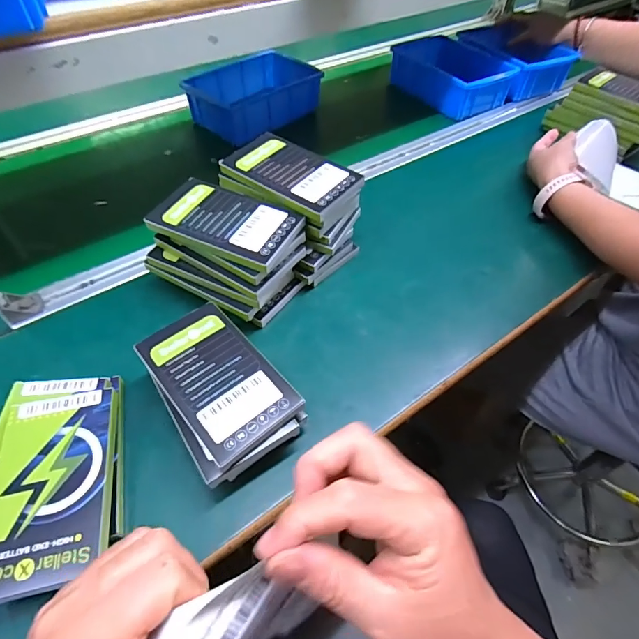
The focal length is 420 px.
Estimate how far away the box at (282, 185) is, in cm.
43.4
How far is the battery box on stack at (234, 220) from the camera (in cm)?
40.3
